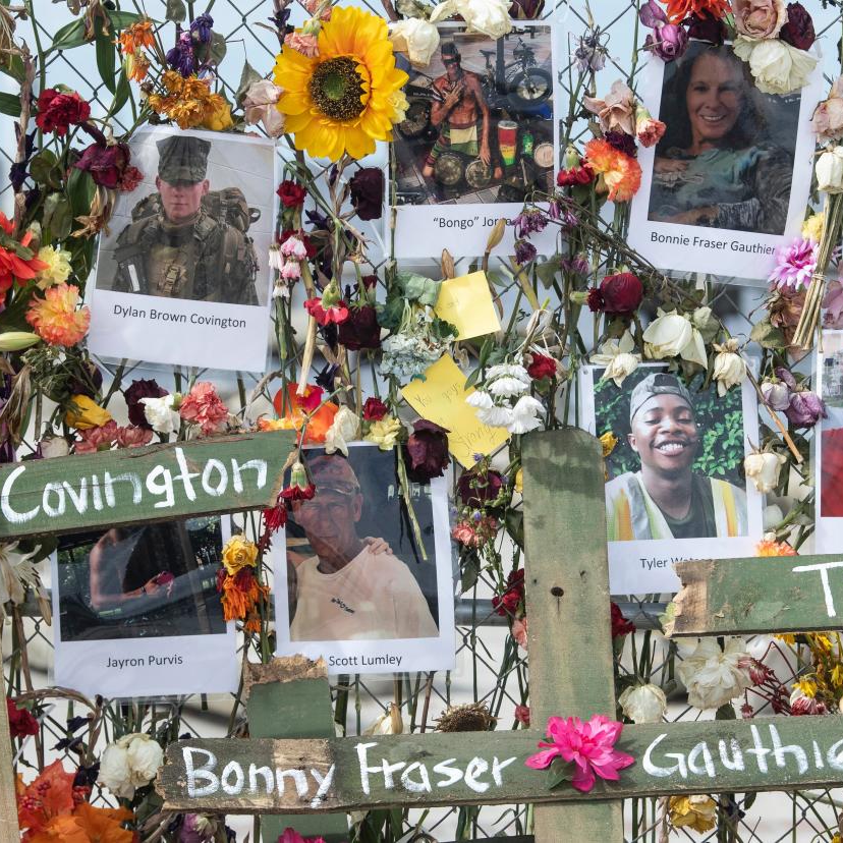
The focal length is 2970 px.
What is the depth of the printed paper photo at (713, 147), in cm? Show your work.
Opposite edges: (728, 46), (699, 273)
Real span: about 27.6 cm
Apparent span = sqrt((728 - 699)^2 + (273 - 46)^2) = 229 px
Distance from the camera = focal length * real span / apparent span = 2970 * 27.6 / 229 = 358.0 cm
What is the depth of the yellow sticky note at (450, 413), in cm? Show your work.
Opposite edges: (425, 370), (492, 453)
Real span: about 12.9 cm
Apparent span = sqrt((492 - 425)^2 + (453 - 370)^2) = 107 px
Distance from the camera = focal length * real span / apparent span = 2970 * 12.9 / 107 = 358.1 cm
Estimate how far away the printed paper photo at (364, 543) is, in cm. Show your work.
Opposite edges: (363, 442), (363, 673)
Real span: about 28.1 cm
Apparent span = 673 - 442 = 231 px
Distance from the camera = focal length * real span / apparent span = 2970 * 28.1 / 231 = 361.3 cm
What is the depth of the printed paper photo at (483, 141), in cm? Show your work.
Opposite edges: (456, 21), (456, 258)
Real span: about 28.4 cm
Apparent span = 258 - 21 = 237 px
Distance from the camera = focal length * real span / apparent span = 2970 * 28.4 / 237 = 355.9 cm
